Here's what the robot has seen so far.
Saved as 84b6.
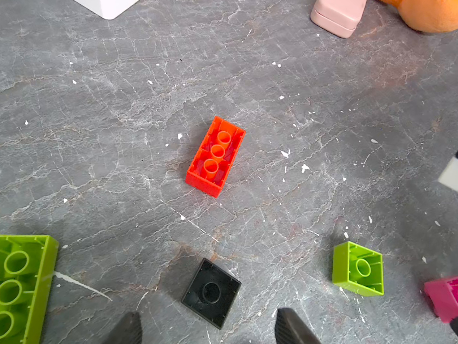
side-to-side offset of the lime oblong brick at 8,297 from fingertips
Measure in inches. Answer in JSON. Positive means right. {"right_in": -4.9}
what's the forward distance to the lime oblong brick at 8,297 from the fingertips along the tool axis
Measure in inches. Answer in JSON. {"value_in": 1.7}
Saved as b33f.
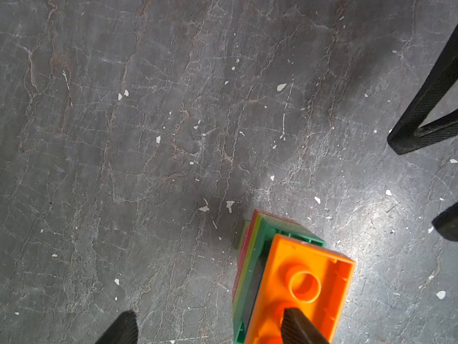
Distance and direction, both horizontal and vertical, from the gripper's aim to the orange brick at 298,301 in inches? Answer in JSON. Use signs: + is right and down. {"right_in": 1.4, "down_in": -0.2}
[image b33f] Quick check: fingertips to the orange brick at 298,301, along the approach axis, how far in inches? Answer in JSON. {"value_in": 0.3}
